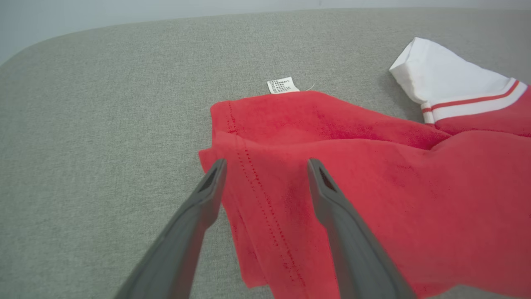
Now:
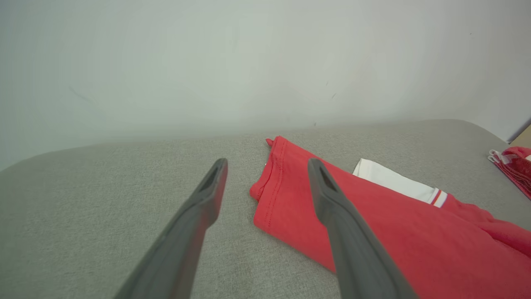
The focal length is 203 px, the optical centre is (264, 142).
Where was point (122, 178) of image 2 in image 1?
[116, 57]
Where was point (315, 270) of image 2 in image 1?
hidden
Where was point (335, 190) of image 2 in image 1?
on the gripper
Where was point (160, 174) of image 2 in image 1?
[157, 51]
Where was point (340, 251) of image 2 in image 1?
on the gripper
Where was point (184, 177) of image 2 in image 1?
[185, 54]
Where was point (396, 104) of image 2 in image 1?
out of view
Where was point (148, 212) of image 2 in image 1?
[143, 89]
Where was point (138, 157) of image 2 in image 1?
[133, 36]
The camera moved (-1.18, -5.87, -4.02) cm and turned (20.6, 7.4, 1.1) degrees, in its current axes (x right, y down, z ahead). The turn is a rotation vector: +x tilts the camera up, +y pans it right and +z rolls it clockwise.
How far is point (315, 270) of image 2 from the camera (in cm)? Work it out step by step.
Match in image 1: hidden, so can't triangulate
Depth ≈ 19.2 cm
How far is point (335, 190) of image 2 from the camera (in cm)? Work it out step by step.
Match in image 1: it moves with the camera, so can't triangulate
Depth ≈ 8.1 cm
